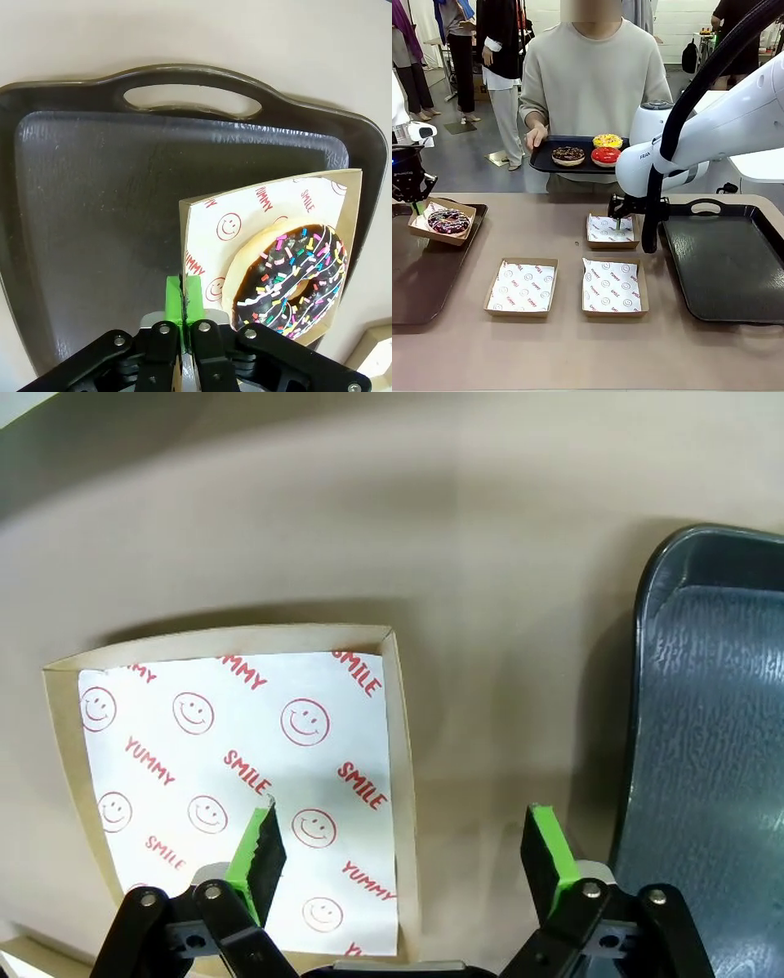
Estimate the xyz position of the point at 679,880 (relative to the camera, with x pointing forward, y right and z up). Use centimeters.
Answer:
(15.8, 12.6, -8.3)

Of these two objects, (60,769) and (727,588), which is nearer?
(727,588)

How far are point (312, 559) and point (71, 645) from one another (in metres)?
0.112

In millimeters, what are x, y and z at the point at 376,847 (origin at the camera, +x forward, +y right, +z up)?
(162, -8, -58)

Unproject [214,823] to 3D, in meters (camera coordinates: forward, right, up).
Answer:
(0.165, -0.075, -0.052)

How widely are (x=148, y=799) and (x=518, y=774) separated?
150mm

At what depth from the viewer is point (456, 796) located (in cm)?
15.7

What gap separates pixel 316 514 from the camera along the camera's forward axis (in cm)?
13.4

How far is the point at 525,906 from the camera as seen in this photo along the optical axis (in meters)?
0.167

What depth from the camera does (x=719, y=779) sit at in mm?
146

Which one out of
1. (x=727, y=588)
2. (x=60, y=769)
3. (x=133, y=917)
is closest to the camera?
(x=133, y=917)

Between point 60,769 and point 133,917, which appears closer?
point 133,917

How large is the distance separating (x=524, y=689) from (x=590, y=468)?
8.0 cm

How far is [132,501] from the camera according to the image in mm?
135

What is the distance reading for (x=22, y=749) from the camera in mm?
167

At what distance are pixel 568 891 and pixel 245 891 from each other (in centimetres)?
7.7

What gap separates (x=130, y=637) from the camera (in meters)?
0.149

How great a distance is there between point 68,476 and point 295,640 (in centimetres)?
12.8

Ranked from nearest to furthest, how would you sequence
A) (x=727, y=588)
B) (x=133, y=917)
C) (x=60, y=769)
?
(x=133, y=917), (x=727, y=588), (x=60, y=769)

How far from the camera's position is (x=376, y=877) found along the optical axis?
0.166m

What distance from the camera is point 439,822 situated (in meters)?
0.160

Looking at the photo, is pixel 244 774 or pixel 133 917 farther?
pixel 244 774

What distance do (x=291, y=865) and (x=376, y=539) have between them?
128mm
